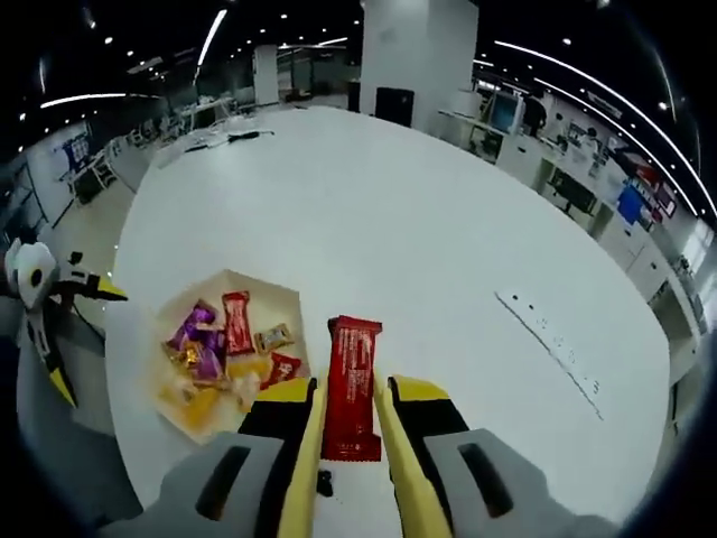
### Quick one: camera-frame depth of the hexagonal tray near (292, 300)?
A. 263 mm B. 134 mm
A

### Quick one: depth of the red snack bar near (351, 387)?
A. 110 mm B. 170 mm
A

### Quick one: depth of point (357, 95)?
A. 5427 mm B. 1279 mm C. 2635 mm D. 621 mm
C

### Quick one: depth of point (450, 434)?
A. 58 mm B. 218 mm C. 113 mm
A

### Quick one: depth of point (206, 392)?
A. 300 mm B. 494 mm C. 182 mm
C

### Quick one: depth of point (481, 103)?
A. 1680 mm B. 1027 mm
A

